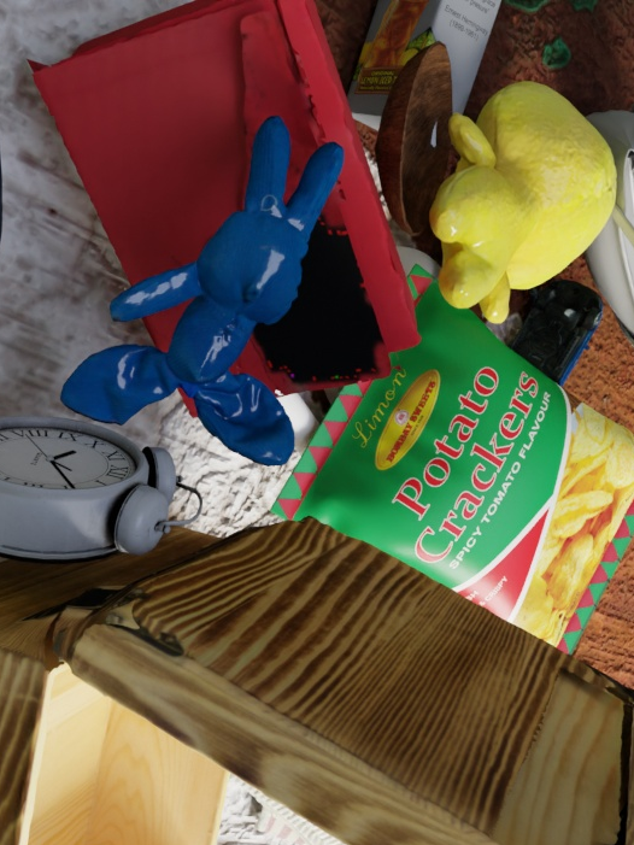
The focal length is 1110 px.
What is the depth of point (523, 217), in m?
0.655
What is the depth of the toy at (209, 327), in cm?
52.3
